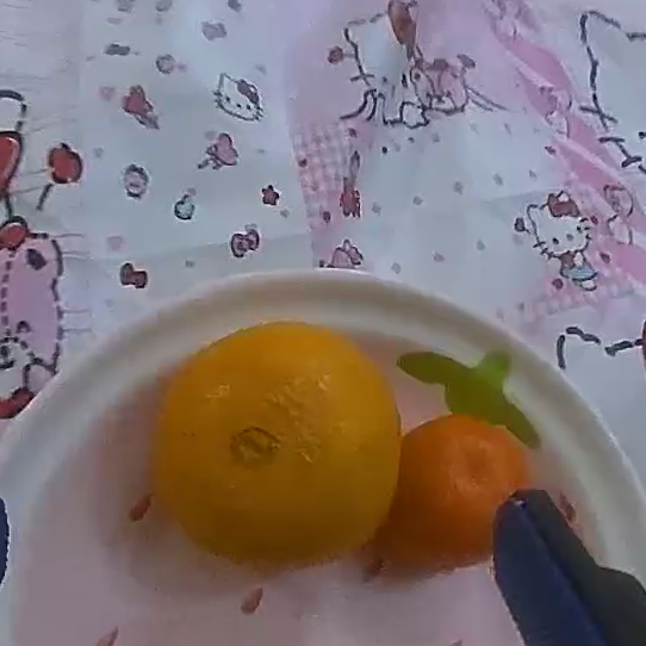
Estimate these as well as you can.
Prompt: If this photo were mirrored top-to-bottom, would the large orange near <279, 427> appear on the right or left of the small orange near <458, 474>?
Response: left

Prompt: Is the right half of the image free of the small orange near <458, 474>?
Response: no

